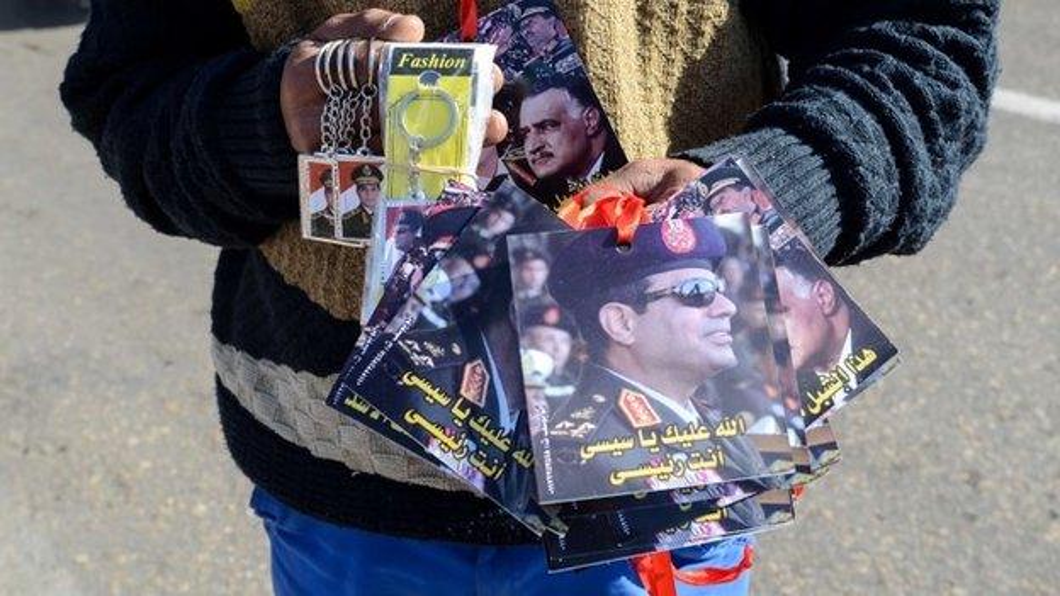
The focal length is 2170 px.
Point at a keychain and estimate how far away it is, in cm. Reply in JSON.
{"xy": [338, 157], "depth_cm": 122.3}
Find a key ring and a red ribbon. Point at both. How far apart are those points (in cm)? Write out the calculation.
Key ring: at (427, 95), depth ≈ 117.9 cm
Red ribbon: at (605, 211), depth ≈ 115.2 cm
Difference in the image plane ≈ 11.5 cm
Depth difference = 117.9 − 115.2 = 2.7 cm
Total distance = √(difference in the image plane² + depth difference²) = √(11.5² + 2.7²) = 11.8 cm
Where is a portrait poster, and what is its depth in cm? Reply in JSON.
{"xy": [457, 364], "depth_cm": 114.8}
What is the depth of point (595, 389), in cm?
112.8
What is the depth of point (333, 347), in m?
1.39
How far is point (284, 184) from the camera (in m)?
1.30
